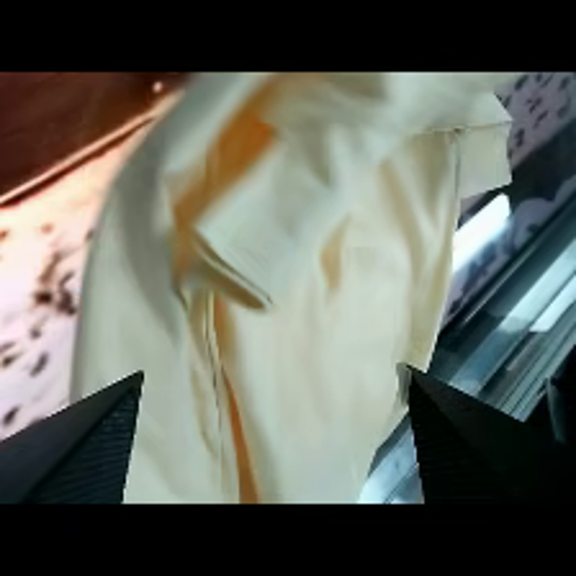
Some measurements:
Along the camera's viewing axis, pixel (515, 297) is 63.5 centimetres out.
Pixel (119, 333) is at a depth of 34.0 centimetres.
The camera sees pixel (232, 250) at a depth of 37.4 centimetres.
As far as I can tell, pixel (83, 371) is 33.1 centimetres from the camera.
The straight-line distance between pixel (232, 250) and pixel (515, 297) is 38.0 centimetres.
Looking at pixel (263, 369) and pixel (111, 366), the one further back is pixel (263, 369).
Relative to the camera, pixel (189, 464) sits at a depth of 38.8 centimetres.
